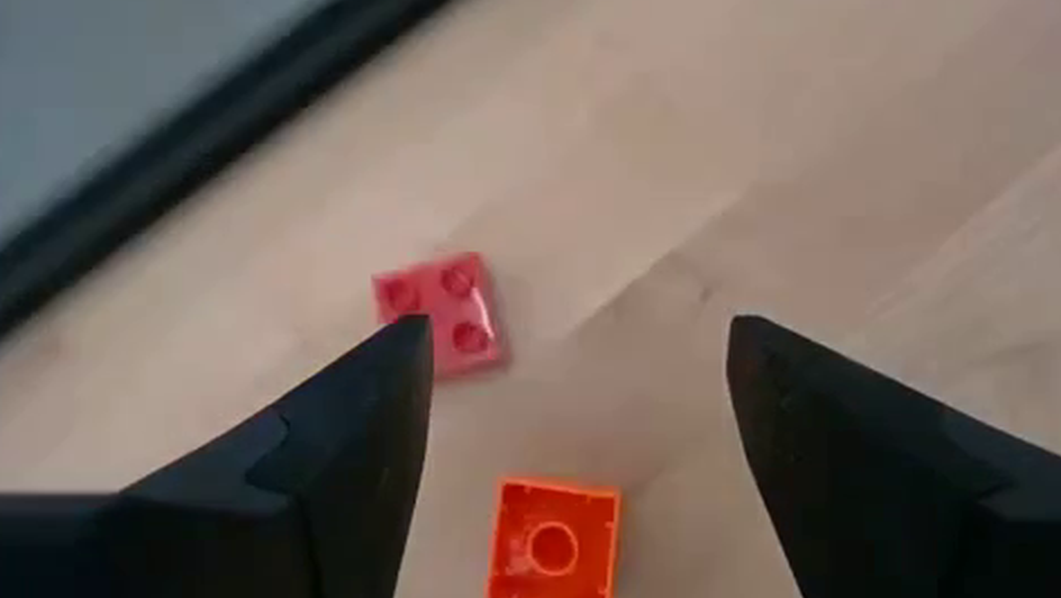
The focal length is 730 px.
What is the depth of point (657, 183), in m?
0.227
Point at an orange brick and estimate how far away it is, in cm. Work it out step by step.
Location: (551, 545)
Edge pixels: (490, 545), (615, 558)
Apparent size = √((615 − 490)² + (558 − 545)²) = 126 px
Physical size ≈ 3.2 cm
Depth = focal length × physical size / apparent size = 730 × 3.2 / 126 = 18.5 cm
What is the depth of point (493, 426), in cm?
21.5
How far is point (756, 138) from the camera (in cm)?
22.6
